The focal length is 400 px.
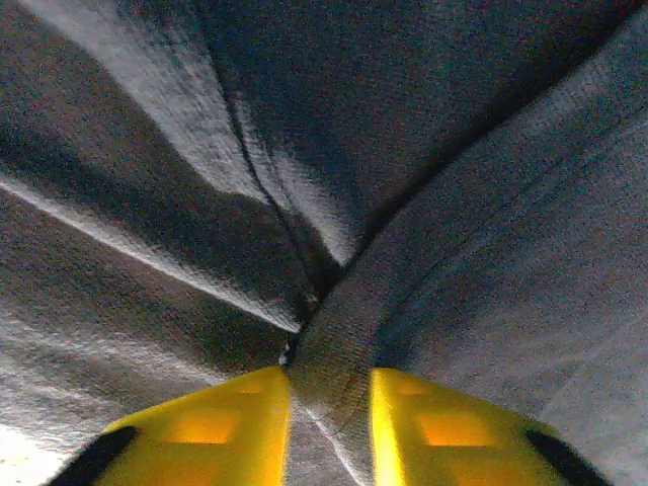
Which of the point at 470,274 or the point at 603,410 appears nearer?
the point at 470,274

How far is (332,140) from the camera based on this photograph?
0.249 ft

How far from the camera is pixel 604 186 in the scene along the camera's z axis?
0.298 feet

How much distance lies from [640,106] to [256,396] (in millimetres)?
98

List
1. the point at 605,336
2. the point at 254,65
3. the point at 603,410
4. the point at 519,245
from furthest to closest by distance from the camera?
1. the point at 603,410
2. the point at 605,336
3. the point at 519,245
4. the point at 254,65

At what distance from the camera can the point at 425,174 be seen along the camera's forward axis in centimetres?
8.4

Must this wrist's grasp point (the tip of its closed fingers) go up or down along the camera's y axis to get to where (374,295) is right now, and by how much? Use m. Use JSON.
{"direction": "up", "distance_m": 0.022}

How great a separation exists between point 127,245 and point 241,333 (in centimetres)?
3.4

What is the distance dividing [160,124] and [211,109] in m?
0.011

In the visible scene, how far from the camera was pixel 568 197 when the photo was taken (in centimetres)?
9.0

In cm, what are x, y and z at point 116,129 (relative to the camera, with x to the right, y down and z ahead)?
(-3.8, -2.1, 7.1)

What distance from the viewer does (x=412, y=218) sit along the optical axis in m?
0.085

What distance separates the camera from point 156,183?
77 millimetres

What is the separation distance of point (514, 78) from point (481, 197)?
0.080 ft

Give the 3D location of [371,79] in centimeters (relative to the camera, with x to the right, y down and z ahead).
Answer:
(0.9, -3.0, 7.2)

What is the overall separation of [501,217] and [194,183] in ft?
0.219

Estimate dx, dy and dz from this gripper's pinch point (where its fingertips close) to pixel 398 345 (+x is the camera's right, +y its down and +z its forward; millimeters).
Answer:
(17, -9, 4)

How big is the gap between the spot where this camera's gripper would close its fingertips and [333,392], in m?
0.006

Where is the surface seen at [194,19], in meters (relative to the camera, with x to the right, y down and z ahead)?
(-0.021, -0.035, 0.062)

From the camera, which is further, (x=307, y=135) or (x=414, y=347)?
(x=414, y=347)

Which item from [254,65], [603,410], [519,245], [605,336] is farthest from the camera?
[603,410]

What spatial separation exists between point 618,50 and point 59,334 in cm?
13.4

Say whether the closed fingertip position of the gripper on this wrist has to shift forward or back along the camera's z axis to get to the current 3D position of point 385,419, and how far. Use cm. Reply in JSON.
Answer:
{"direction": "back", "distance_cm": 1.8}

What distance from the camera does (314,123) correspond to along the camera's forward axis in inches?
2.89

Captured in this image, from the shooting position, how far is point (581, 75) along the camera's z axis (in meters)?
0.077

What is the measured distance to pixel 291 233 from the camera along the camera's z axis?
3.35 inches

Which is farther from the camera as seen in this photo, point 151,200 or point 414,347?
point 414,347
